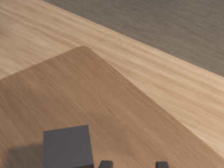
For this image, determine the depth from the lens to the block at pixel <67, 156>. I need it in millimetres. 167 millimetres
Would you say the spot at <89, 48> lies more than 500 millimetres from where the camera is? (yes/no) no
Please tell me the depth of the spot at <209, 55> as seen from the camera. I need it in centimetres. 177 centimetres
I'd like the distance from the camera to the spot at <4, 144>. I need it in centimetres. 21 centimetres
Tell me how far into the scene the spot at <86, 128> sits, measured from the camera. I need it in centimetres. 19 centimetres
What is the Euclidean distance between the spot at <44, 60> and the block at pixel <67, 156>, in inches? 7 inches
